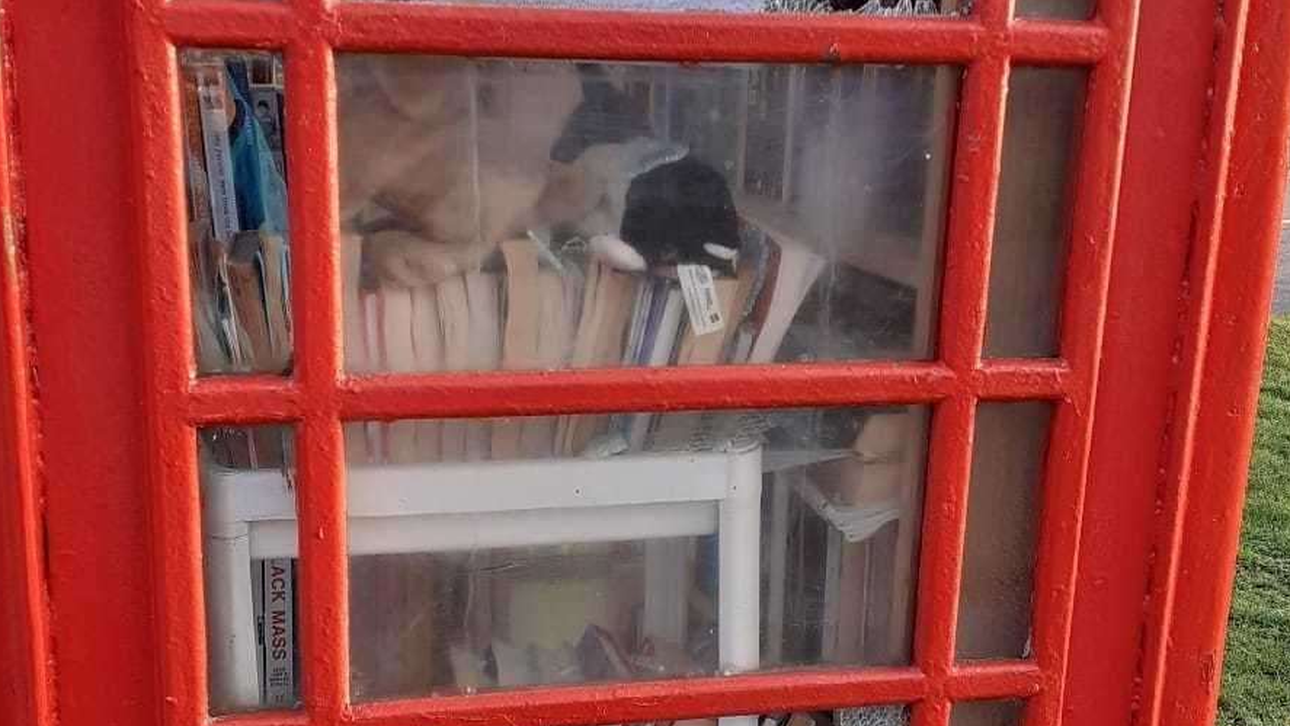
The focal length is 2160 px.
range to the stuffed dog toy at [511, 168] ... 1.69 m
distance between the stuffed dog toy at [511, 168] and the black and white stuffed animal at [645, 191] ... 0.11 m
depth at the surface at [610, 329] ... 1.73 m
